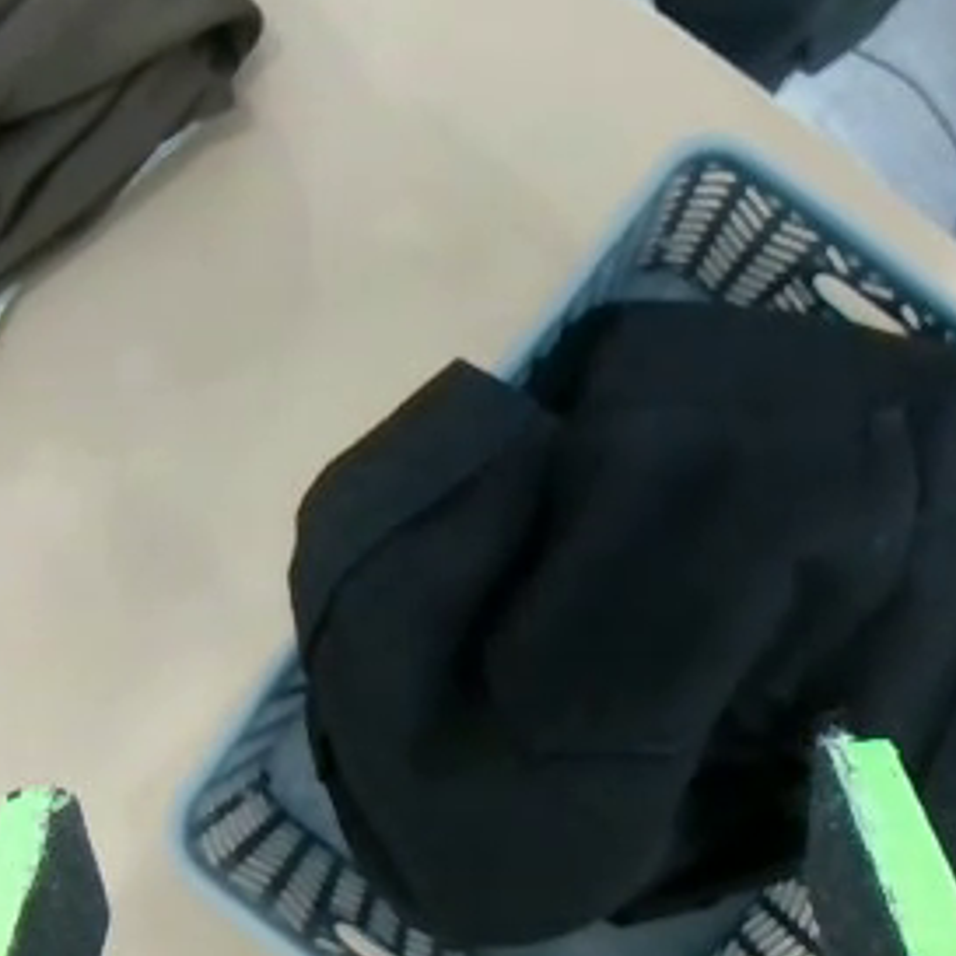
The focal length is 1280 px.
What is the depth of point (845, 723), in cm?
36.6
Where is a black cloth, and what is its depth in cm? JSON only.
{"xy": [593, 597], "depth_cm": 35.6}
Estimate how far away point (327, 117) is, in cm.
53.2
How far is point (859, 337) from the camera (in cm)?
41.0
